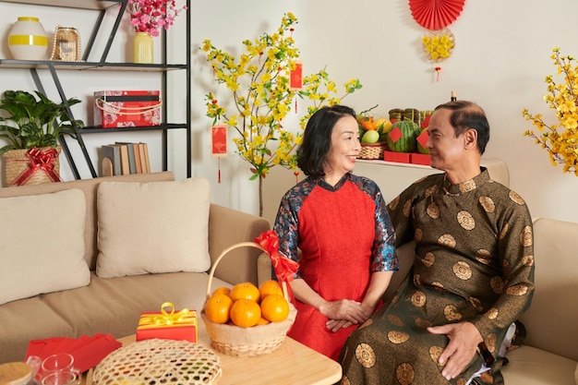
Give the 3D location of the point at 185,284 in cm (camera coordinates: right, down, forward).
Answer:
(-45, 40, 271)

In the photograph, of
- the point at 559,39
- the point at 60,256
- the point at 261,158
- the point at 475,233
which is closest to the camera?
the point at 475,233

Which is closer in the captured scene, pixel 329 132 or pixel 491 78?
pixel 329 132

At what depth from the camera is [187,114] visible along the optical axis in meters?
3.65

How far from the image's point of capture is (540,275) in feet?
7.03

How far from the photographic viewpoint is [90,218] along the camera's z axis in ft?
9.42

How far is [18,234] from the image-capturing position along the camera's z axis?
2.49 m

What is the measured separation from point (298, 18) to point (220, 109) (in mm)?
1327

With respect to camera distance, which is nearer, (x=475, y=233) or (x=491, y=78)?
(x=475, y=233)

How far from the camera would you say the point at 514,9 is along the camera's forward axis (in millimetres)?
3303

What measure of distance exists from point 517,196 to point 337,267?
67 cm

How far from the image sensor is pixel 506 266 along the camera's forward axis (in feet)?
6.72

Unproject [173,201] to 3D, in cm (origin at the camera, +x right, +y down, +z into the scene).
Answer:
(-53, 4, 288)

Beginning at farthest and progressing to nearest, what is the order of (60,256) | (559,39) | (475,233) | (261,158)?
(261,158) → (559,39) → (60,256) → (475,233)

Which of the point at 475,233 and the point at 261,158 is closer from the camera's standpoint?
the point at 475,233

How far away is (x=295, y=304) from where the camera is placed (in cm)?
226

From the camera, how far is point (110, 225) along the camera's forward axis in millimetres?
2781

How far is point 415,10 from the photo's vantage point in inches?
147

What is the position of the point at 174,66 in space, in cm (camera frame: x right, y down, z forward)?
(-64, -71, 348)

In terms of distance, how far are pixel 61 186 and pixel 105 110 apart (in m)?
0.68

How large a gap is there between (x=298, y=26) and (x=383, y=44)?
841 mm

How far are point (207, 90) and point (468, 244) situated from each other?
2.46 m

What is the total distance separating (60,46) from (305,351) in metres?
2.20
